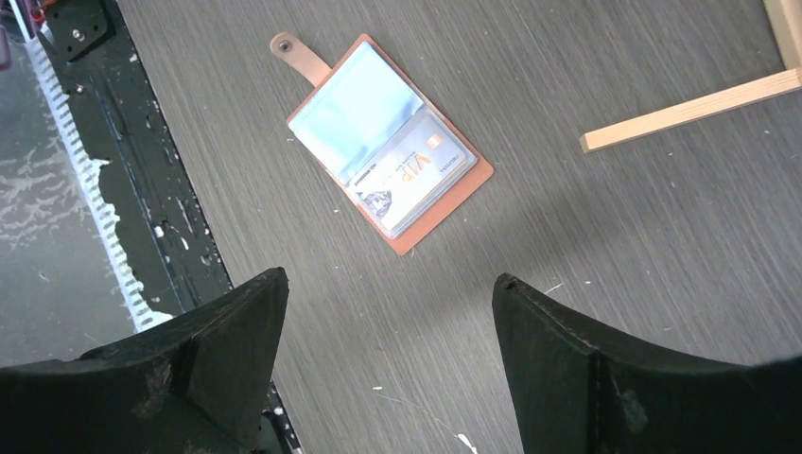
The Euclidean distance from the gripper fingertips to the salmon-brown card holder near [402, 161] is nineteen centimetres.
